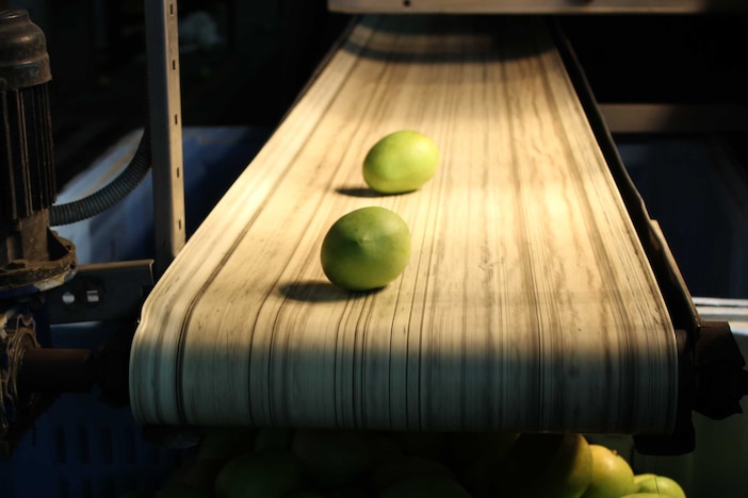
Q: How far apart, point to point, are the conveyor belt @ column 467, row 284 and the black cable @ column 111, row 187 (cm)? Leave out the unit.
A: 39.8
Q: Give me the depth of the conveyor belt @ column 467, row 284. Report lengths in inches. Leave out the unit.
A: 59.4
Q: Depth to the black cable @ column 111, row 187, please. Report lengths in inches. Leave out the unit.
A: 65.6
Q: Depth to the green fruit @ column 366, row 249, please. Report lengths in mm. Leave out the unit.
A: 1481
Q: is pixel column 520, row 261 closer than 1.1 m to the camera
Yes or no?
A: no
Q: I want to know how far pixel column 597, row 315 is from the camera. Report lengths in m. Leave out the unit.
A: 1.422
